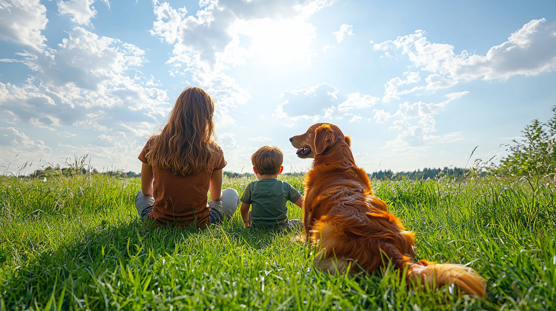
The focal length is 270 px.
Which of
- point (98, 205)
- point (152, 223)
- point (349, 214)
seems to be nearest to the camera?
point (349, 214)

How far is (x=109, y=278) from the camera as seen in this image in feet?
6.27

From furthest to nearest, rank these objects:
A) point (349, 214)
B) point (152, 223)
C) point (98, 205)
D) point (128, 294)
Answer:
1. point (98, 205)
2. point (152, 223)
3. point (349, 214)
4. point (128, 294)

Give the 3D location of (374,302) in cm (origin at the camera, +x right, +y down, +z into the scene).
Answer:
(55, 84, 152)

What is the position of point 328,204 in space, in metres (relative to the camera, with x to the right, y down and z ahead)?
(0.49, 0.47, 2.58)

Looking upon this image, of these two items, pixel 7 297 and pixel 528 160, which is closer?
pixel 7 297

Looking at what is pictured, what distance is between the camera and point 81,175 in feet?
19.2

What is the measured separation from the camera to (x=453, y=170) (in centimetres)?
581

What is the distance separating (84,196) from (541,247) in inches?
255

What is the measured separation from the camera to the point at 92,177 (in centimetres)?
596

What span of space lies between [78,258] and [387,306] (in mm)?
2523

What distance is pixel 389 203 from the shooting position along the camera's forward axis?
171 inches

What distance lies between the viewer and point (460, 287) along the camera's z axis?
156cm

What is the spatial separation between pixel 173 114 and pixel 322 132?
6.40ft

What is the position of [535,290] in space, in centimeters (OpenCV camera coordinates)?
(149, 79, 155)

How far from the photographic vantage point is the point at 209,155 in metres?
3.39

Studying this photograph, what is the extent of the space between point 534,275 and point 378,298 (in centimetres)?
104

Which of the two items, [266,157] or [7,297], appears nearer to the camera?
[7,297]

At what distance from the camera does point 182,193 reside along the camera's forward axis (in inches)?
131

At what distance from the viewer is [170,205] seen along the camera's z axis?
334cm

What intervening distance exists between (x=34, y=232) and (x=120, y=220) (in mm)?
966

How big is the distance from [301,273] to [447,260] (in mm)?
1212
